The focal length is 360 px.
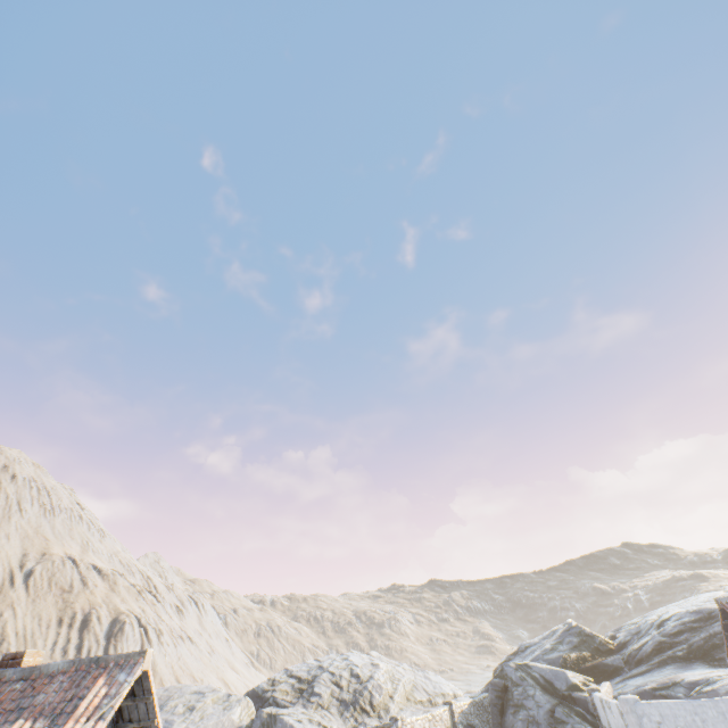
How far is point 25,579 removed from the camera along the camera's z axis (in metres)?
47.9

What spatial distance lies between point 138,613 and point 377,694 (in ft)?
135

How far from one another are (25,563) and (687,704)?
71.3 m

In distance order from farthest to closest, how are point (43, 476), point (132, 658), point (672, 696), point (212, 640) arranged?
1. point (43, 476)
2. point (212, 640)
3. point (672, 696)
4. point (132, 658)

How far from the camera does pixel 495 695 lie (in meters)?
25.5

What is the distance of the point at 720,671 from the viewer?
834 inches

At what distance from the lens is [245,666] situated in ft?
238

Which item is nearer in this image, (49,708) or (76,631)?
(49,708)

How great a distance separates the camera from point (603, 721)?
63.5 feet

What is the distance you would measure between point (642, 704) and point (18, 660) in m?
22.5

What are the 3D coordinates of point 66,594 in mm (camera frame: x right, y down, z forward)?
(-39353, 30474, 48156)

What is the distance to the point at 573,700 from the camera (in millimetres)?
22469

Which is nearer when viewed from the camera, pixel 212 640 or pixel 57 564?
pixel 57 564

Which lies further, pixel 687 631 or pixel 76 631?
pixel 76 631

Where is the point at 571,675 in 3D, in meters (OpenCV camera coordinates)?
(13.72, 20.57, 24.06)

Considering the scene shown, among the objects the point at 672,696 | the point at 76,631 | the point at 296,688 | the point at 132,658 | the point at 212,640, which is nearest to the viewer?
the point at 132,658

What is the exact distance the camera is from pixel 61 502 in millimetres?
72500

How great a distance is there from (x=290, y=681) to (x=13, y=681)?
29.1 metres

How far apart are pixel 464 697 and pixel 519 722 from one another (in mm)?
8013

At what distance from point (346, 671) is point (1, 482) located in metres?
71.0

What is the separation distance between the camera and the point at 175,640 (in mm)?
50312

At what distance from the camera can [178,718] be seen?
22.5 metres

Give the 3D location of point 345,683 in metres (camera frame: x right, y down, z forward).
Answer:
(-1.45, 24.67, 28.14)
